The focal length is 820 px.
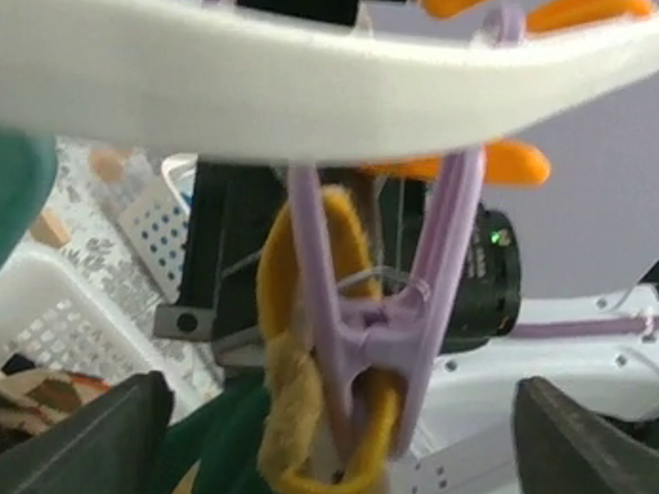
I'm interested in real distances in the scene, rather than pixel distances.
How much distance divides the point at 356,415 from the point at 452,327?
20.6 cm

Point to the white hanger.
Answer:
(111, 82)

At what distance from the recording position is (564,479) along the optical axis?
10.9 cm

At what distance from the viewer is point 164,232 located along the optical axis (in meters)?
0.757

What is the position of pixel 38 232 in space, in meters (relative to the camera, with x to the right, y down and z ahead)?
(-0.243, -0.012, 0.690)

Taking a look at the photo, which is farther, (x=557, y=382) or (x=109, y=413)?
(x=557, y=382)

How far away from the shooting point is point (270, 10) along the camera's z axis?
0.281 m

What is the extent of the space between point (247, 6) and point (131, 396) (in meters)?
0.186

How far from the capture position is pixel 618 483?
0.297ft

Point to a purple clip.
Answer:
(371, 322)

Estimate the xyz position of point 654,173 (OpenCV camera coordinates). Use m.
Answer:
(0.318, -0.071, 0.791)

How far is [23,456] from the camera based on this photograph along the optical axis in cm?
10.0

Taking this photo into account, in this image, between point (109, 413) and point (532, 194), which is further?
point (532, 194)

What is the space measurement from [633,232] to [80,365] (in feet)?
1.802

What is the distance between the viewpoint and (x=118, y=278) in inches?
29.12

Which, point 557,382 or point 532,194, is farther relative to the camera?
point 532,194

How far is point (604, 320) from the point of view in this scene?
1.392 feet

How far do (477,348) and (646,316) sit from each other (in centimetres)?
10.3

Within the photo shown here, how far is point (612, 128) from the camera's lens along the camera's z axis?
78.6 centimetres
